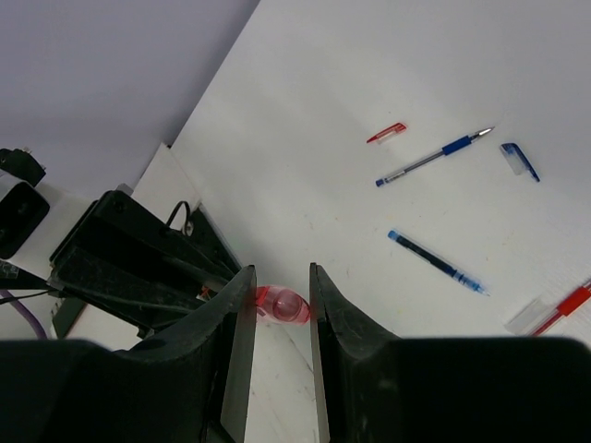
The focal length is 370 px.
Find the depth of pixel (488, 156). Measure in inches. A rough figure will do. 15 inches
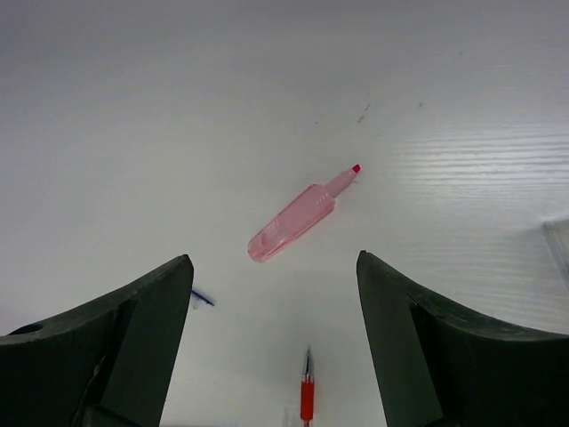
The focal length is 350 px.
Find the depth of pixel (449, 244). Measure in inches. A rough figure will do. 10 inches
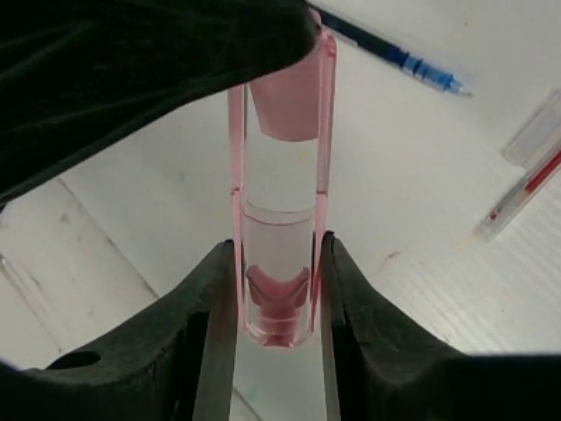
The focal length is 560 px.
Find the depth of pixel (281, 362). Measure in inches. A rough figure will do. 13 inches
